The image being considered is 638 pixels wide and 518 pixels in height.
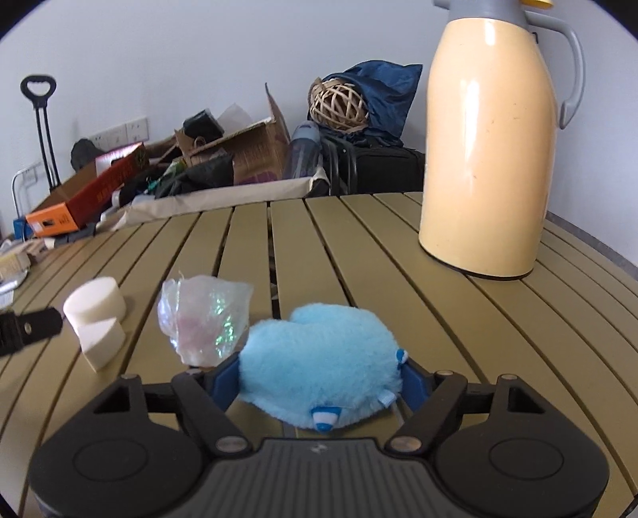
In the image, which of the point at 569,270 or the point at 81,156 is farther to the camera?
the point at 81,156

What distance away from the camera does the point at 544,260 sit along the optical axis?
282 mm

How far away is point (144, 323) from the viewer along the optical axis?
0.749 ft

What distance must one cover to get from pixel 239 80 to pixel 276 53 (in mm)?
156

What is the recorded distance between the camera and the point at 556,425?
50mm

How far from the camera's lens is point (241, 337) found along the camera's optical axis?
0.520 ft

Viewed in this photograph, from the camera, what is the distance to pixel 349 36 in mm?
760

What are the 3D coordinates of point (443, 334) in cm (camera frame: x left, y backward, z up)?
(-8.7, -19.5, -3.3)

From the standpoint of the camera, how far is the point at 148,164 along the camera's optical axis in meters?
0.700

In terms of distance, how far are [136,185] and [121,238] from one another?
0.215 m

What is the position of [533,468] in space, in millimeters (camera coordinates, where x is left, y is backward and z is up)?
(-43, -40, -37)

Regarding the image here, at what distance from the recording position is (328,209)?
1.439ft

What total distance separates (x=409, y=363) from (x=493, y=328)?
0.401 feet

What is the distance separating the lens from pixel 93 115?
0.717 meters

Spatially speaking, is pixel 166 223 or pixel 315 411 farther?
pixel 166 223

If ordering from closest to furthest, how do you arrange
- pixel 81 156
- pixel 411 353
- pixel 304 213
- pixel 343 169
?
pixel 411 353 → pixel 304 213 → pixel 343 169 → pixel 81 156

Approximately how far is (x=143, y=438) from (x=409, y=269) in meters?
0.260

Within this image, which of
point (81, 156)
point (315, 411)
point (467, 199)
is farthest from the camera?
point (81, 156)

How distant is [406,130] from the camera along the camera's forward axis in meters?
0.965

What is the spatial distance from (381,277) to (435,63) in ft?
0.723

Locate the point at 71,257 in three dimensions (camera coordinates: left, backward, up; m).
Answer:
(0.432, -0.379, 0.052)

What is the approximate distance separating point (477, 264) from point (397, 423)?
18.2 centimetres

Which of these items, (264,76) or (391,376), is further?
(264,76)
